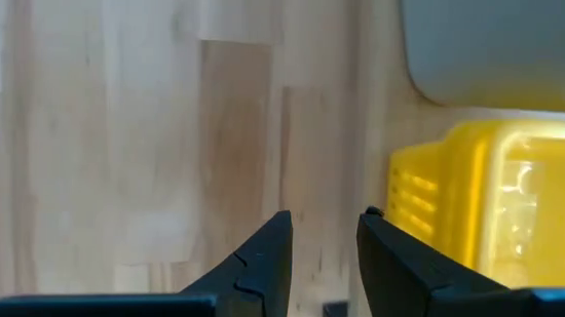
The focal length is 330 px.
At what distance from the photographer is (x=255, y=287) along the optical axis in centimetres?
5.9

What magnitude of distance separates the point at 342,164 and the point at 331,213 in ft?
0.101

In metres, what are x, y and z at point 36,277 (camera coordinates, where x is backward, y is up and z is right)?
(-0.170, -0.060, -0.124)

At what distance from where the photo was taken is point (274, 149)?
19.1cm

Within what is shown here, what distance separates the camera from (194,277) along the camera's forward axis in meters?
0.186

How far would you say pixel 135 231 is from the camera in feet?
0.586

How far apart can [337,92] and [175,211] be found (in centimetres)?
11.5

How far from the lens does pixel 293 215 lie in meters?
0.196

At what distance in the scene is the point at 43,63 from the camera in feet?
0.543

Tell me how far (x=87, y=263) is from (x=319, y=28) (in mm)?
180

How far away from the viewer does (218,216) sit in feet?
0.614

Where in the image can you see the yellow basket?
[516, 207]

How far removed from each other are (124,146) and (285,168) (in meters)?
0.086

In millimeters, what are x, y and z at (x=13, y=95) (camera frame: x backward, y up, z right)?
(-164, 30, -128)

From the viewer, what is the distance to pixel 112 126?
0.571 ft
